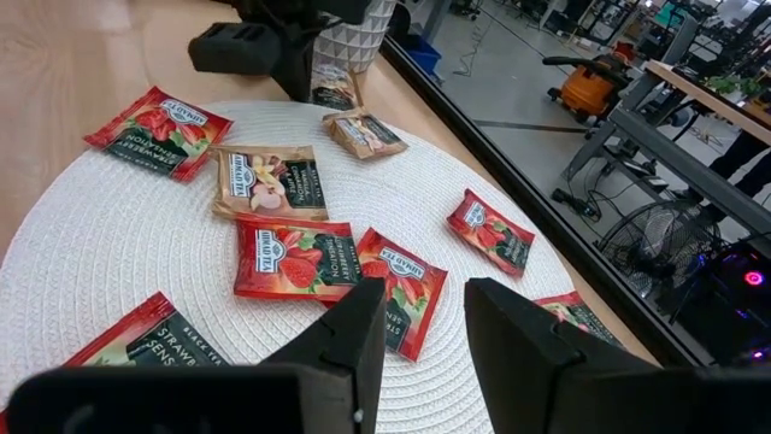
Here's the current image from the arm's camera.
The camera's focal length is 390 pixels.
Input: Is the red sachet at <477, 222> positioned to the left or right of the gripper in this frame?
Output: Right
Input: Estimate the left/right move needed to align the gripper with the brown tea sachet at <269, 175>.
Output: 3.6 inches left
Input: Camera distance of the red sachet at <477, 222>?
Output: 13.1 inches
Input: if the hand moves 15 inches straight ahead, does it still fall short of the brown tea sachet at <269, 175>
Answer yes or no.
Output: No
